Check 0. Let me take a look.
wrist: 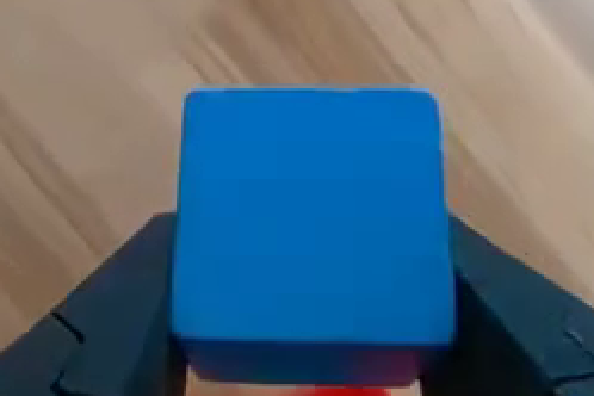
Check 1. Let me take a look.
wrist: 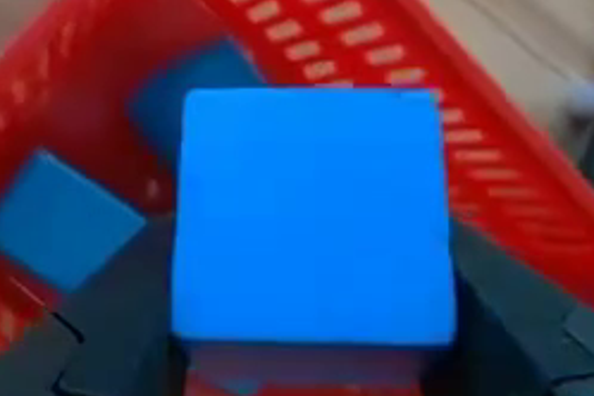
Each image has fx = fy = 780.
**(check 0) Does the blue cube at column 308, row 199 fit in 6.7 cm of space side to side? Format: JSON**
{"value": true}

